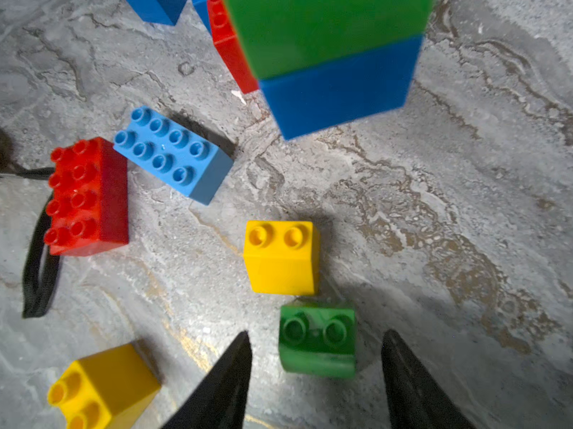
viewer distance to the blue brick at (187, 161) - 138 millimetres
viewer distance to the small green brick at (316, 329) - 100 millimetres
Image up/down needed from the gripper axis for the blue brick at (187, 161) - up
the blue brick at (187, 161) left/right from fingers - left by 76 millimetres
